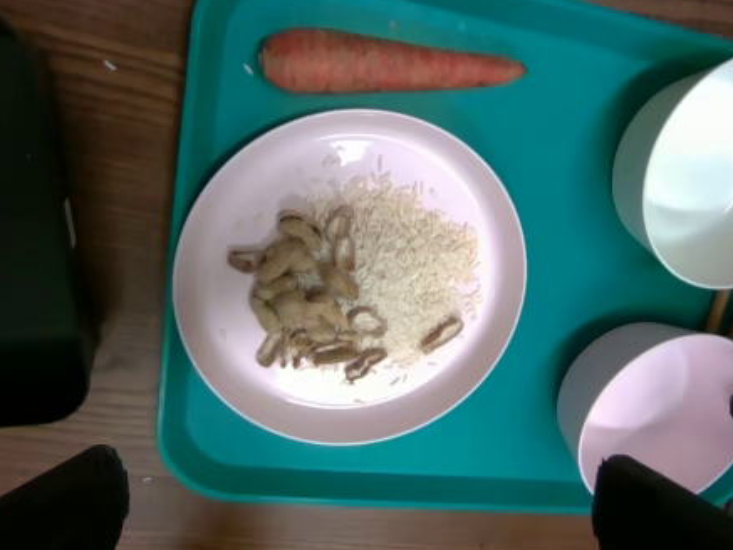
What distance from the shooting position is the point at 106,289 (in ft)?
0.936

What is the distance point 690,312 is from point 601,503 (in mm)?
309

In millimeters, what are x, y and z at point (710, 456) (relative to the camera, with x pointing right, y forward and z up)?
(216, 339, -114)

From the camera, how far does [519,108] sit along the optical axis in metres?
0.291

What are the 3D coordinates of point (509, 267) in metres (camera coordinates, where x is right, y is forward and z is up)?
(0.079, 0.302, 0.004)

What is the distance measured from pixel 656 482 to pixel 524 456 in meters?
0.310

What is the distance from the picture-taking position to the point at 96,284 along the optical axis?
0.284 metres

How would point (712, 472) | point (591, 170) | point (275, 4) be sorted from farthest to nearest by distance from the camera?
point (712, 472) → point (591, 170) → point (275, 4)

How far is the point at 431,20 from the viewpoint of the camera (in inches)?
10.58

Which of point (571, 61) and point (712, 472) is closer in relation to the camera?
point (571, 61)

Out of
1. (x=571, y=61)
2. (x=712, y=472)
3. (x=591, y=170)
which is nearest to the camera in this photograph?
(x=571, y=61)

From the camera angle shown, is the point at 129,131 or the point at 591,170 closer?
the point at 129,131

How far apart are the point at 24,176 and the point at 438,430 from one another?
27.2 cm

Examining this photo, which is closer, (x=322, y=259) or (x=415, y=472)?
(x=322, y=259)

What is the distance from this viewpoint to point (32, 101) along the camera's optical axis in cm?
24.9

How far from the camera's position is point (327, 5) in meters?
0.258

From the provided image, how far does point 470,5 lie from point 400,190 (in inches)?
3.74

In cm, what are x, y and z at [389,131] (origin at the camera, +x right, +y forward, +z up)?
(1.2, 27.1, 7.1)

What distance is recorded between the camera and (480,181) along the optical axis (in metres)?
0.282

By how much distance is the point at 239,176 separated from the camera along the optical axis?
0.262m

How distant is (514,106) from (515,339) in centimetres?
13.8

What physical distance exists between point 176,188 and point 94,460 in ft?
0.647

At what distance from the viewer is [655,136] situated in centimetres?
26.6
